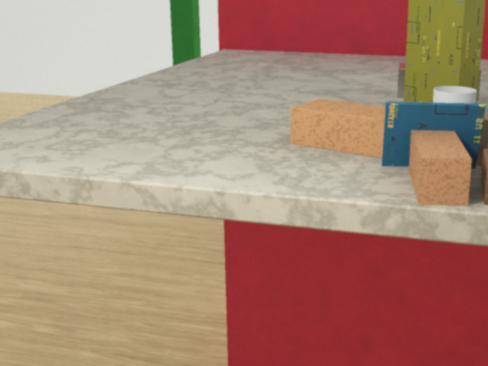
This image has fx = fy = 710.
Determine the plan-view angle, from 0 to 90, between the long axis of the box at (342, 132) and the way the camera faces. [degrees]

54 deg

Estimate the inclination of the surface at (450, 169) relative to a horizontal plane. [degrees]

90 deg

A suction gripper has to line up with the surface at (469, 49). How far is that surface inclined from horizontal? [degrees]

90 deg

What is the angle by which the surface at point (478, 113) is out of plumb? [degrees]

18 deg

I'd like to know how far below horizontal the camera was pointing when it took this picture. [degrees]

18 deg

